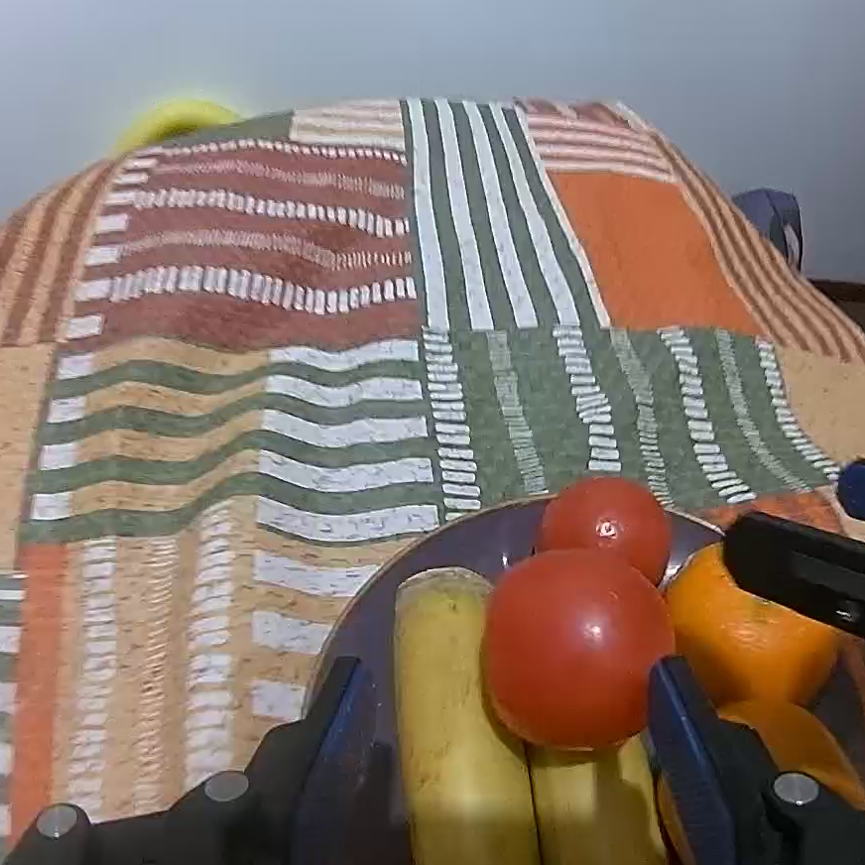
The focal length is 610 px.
Question: Which side of the red tomato at (575, 628) is the orange at (747, 646) not on, left or right?
Answer: left

Question: If the orange at (747, 646) were pushed a little toward the left edge of the frame, would it get farther from the centre?
Answer: no

